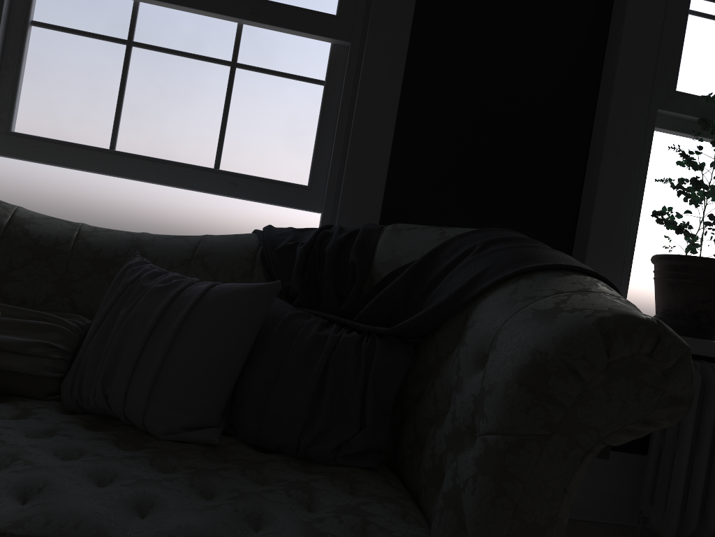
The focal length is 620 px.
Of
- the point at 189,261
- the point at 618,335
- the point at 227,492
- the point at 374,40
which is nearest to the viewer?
the point at 618,335

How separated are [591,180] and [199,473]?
219 centimetres

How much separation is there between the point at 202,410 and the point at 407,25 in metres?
1.84

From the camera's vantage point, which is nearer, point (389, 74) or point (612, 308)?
point (612, 308)

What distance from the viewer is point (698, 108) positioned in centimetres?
281

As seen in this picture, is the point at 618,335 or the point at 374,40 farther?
the point at 374,40

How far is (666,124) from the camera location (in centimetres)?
285

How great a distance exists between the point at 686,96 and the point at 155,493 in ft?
9.06

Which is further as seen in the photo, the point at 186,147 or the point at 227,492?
the point at 186,147

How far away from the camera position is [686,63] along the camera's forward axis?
111 inches

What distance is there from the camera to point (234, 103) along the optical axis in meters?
2.62

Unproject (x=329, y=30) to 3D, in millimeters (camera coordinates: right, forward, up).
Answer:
(-118, 2587, 1045)

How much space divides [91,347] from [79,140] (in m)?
1.24

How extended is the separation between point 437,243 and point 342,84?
1152mm

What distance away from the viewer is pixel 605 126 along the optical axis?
2744 millimetres

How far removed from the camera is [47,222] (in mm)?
2032

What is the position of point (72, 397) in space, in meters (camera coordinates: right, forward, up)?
(-0.77, 1.67, -0.31)

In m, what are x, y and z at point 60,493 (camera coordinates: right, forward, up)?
(-0.54, 1.13, -0.39)

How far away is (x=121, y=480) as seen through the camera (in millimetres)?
1253

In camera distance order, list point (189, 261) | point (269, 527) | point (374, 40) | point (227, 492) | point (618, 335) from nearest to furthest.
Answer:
point (618, 335) < point (269, 527) < point (227, 492) < point (189, 261) < point (374, 40)

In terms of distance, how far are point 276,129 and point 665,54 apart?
5.81ft

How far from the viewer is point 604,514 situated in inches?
113

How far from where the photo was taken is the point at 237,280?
1.97 m
